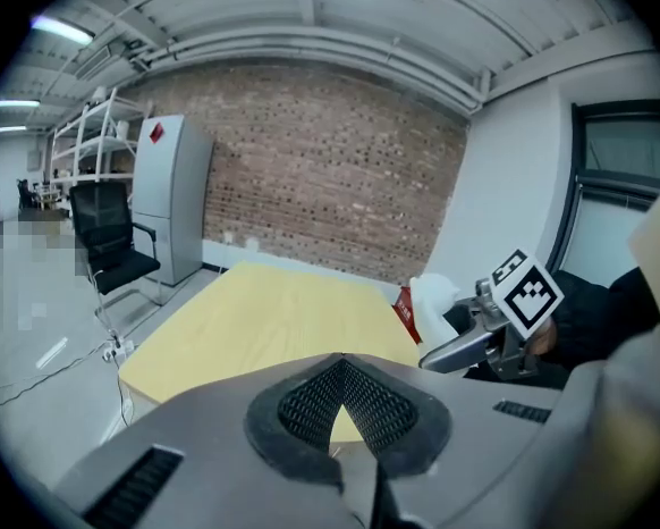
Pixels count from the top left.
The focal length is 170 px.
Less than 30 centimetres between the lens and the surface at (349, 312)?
nope
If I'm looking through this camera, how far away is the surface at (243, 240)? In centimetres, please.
174.8 centimetres
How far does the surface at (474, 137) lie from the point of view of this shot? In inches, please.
47.8 inches
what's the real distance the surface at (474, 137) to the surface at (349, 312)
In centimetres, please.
221.0 centimetres
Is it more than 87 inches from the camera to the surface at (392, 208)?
nope
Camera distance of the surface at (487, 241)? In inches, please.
42.2 inches
